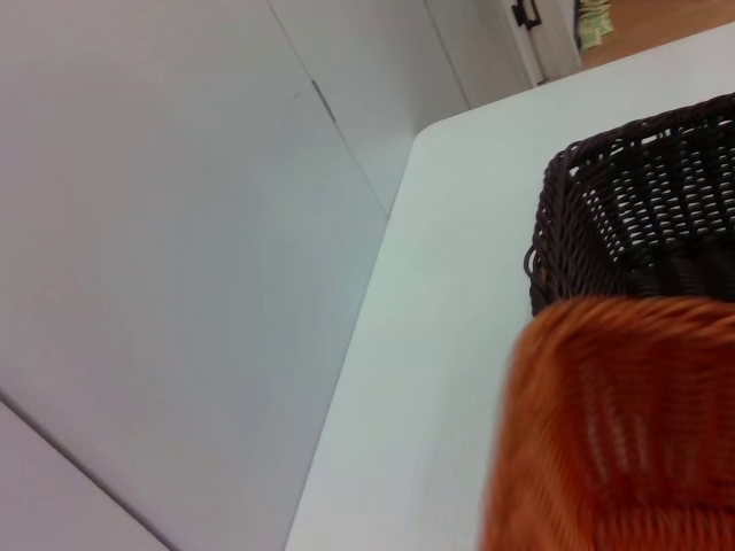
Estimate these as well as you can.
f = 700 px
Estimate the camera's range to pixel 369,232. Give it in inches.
28.9
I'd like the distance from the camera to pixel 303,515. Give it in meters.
0.516
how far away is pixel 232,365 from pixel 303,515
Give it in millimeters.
125
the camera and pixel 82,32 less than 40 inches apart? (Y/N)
Y
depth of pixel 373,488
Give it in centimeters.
50.6
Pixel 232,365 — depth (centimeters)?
49.3
